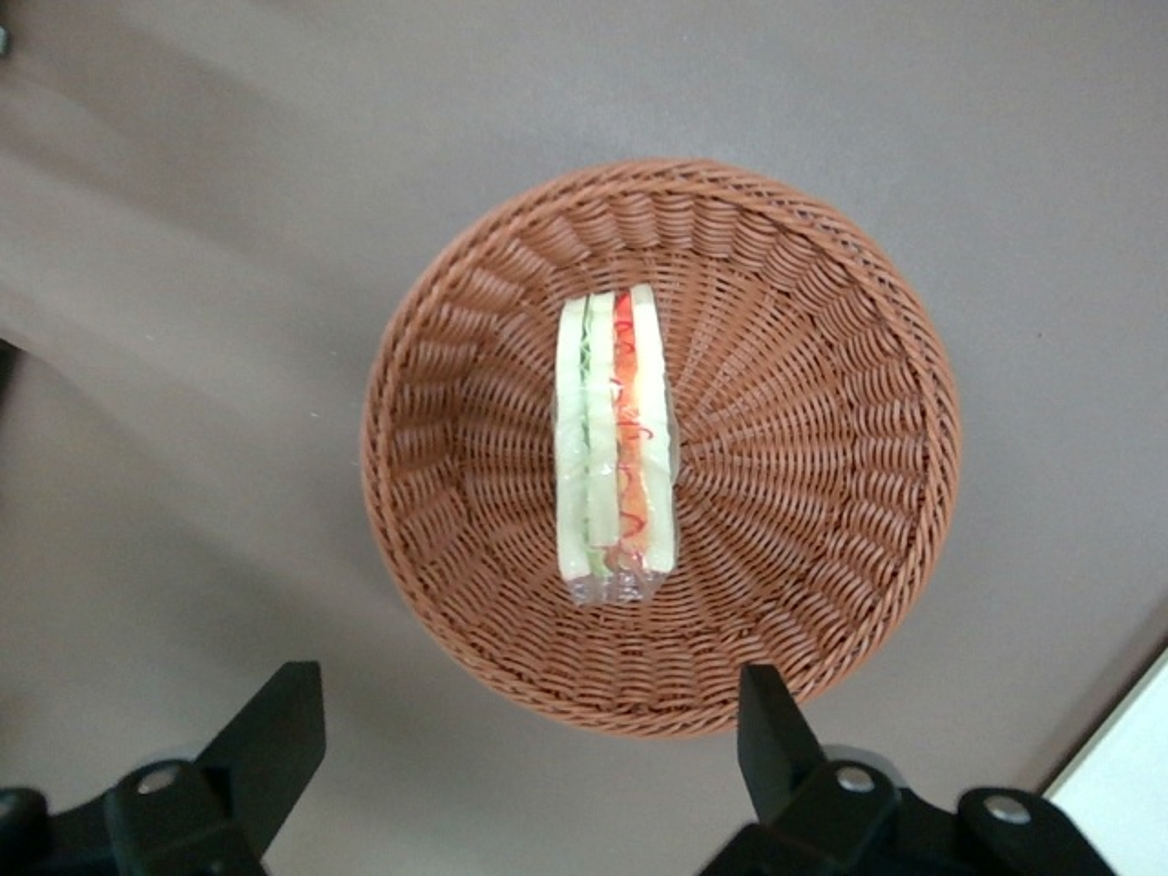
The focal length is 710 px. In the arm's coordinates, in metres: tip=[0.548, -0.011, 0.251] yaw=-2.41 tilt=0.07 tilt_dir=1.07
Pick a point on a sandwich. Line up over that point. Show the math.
Sandwich: pixel (619, 457)
Going straight down, the gripper lands at: (579, 516)
Error right in the image ≈ 0.016 m
Error up in the image ≈ 0.021 m
Image right, in the arm's axes = (cos(yaw), sin(yaw)) = (cos(-2.41), sin(-2.41)) = (-0.744, -0.668)
Image up, in the arm's axes = (-sin(yaw), cos(yaw)) = (0.668, -0.744)
Move = error right · image right + error up · image up = 0.016 · (-0.744, -0.668) + 0.021 · (0.668, -0.744) = (0.002, -0.026) m
New position = tip + move = (0.548, -0.011) + (0.002, -0.026) = (0.550, -0.037) m
Distance to move = √(0.002² + (-0.026)²) = 0.026 m
Lined up to begin with (within 0.02 m)? 0.026 ≥ 0.02, so no
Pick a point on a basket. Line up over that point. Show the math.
Basket: pixel (822, 457)
Going straight down, the gripper lands at: (579, 516)
Error right in the image ≈ 0.123 m
Error up in the image ≈ 0.002 m
Image right, in the arm's axes = (cos(yaw), sin(yaw)) = (cos(-2.41), sin(-2.41)) = (-0.744, -0.668)
Image up, in the arm's axes = (-sin(yaw), cos(yaw)) = (0.668, -0.744)
Move = error right · image right + error up · image up = 0.123 · (-0.744, -0.668) + 0.002 · (0.668, -0.744) = (-0.090, -0.084) m
New position = tip + move = (0.548, -0.011) + (-0.090, -0.084) = (0.458, -0.095) m
Distance to move = √((-0.090)² + (-0.084)²) = 0.123 m
Lined up to begin with (within 0.02 m)? 0.123 ≥ 0.02, so no
